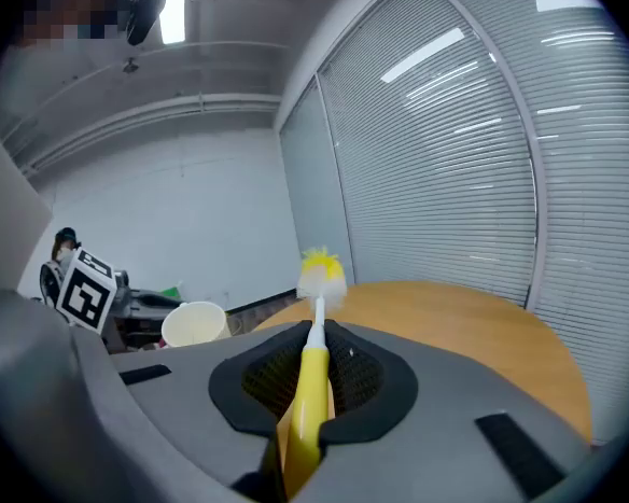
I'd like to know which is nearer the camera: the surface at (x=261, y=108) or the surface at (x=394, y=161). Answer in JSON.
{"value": "surface at (x=394, y=161)"}

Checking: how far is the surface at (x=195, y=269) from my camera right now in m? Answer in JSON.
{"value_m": 1.83}

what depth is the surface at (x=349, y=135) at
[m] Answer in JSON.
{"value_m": 0.90}

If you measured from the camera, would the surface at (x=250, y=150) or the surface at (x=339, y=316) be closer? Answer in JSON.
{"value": "surface at (x=339, y=316)"}

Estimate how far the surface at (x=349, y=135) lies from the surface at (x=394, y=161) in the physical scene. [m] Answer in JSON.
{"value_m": 0.40}

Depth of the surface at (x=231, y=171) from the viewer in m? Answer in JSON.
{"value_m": 1.87}

